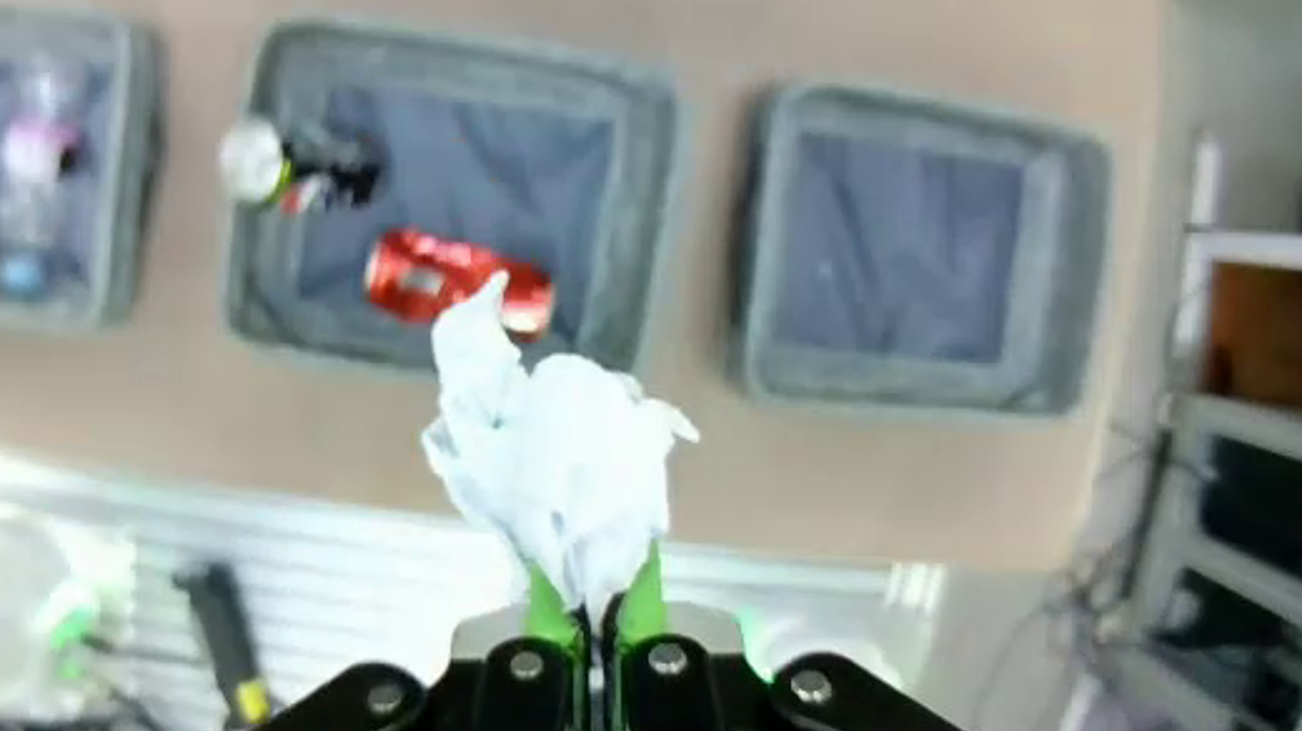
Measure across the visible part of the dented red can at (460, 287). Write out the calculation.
True span ≈ 12.7 cm
Endpoints: (366, 264), (551, 310)
Span in pixels = √((551 - 366)² + (310 - 264)²) = 191 px
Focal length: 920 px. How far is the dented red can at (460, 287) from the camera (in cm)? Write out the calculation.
Distance from the camera = focal length · true span / span in pixels = 920 · 12.7 / 191 = 61.2 cm
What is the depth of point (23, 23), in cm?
60.0
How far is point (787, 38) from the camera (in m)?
0.651
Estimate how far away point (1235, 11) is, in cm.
152.8
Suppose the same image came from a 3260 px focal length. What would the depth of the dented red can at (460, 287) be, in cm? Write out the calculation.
Distance from the camera = focal length · true span / span in pixels = 3260 · 12.7 / 191 = 216.8 cm
